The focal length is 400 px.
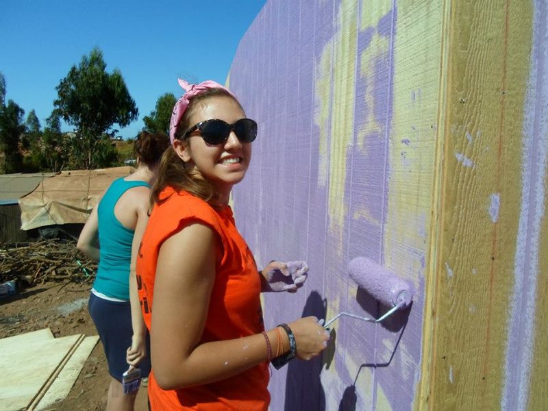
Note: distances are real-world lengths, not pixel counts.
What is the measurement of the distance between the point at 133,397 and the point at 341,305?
5.42 ft

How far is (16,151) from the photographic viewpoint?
29.4m

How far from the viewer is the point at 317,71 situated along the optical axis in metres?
1.74

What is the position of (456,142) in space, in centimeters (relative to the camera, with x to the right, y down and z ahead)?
(40, -14, 87)

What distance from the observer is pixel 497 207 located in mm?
919

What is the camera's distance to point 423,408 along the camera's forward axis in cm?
94

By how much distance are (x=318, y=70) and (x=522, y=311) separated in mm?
1201

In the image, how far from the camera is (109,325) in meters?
2.35

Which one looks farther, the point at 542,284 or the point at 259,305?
the point at 259,305

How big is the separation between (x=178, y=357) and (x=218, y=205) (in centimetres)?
46

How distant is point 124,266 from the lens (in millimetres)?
2338

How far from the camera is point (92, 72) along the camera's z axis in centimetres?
2242

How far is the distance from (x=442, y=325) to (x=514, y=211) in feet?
1.03

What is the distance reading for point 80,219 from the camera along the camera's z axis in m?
10.2

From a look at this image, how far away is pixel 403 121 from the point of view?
1.04 metres

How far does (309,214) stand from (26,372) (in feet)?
12.7

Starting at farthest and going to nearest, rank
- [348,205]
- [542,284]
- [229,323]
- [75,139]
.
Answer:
[75,139] → [348,205] → [229,323] → [542,284]

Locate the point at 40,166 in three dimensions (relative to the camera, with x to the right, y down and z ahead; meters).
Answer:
(-15.73, -2.61, 26.97)

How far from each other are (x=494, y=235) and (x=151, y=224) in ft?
2.96

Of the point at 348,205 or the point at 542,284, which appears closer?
the point at 542,284

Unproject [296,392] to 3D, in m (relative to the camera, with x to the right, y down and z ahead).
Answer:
(0.11, 0.96, 2.06)

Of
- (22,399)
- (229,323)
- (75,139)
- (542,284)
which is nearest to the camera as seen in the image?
(542,284)

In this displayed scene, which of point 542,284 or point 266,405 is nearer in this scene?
point 542,284
